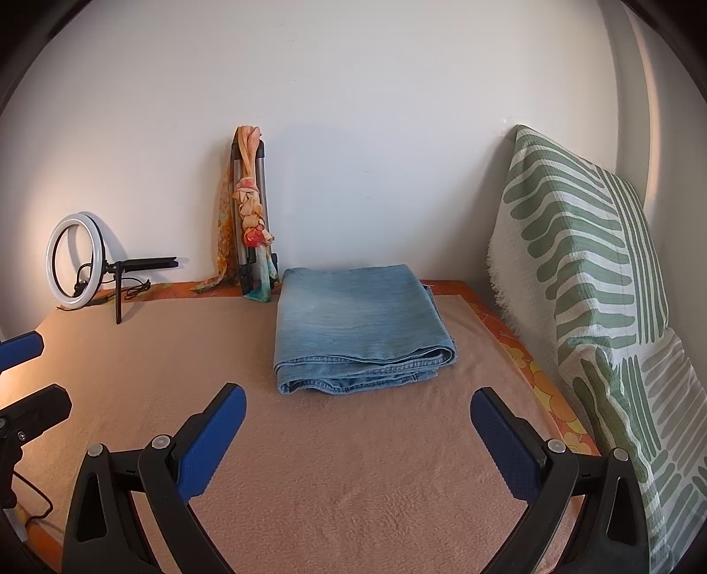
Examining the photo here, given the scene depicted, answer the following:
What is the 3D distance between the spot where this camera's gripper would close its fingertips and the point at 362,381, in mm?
212

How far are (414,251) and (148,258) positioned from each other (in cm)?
65.4

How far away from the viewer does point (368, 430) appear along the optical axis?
297 mm

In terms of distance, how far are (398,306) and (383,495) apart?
0.925 feet

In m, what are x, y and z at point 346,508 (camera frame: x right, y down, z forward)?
(-0.009, 0.195, 0.214)

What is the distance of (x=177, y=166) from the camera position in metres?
0.423

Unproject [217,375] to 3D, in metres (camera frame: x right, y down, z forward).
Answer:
(-0.200, 0.097, 0.352)

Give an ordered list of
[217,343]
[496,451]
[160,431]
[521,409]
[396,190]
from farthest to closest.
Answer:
[396,190]
[217,343]
[521,409]
[160,431]
[496,451]

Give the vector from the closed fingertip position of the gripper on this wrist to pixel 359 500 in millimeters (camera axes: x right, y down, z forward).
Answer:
(3, 154, 93)

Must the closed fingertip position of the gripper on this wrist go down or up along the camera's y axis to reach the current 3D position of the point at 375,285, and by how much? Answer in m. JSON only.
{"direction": "up", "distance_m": 0.078}

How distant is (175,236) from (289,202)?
27.8 centimetres

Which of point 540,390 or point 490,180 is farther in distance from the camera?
point 490,180

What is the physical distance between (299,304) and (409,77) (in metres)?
0.517

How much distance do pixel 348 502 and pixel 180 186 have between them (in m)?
0.624

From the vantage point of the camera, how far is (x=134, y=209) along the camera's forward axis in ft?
1.432

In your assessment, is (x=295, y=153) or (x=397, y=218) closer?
(x=295, y=153)

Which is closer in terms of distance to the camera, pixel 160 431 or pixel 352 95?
pixel 160 431

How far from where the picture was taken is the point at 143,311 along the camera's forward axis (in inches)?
17.91

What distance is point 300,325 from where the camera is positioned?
1.235 feet

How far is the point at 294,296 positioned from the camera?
43.5 cm

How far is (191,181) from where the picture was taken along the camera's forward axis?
1.482 feet

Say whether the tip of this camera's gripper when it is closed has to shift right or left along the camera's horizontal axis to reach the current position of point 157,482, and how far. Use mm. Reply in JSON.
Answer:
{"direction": "left", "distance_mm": 55}

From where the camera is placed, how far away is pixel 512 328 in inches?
19.90

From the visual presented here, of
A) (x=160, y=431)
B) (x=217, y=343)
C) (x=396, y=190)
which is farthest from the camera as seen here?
(x=396, y=190)

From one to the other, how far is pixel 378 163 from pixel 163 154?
466 millimetres

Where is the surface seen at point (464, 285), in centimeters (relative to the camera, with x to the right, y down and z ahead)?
(27.8, -6.1, 65.4)

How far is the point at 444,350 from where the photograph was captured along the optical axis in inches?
13.88
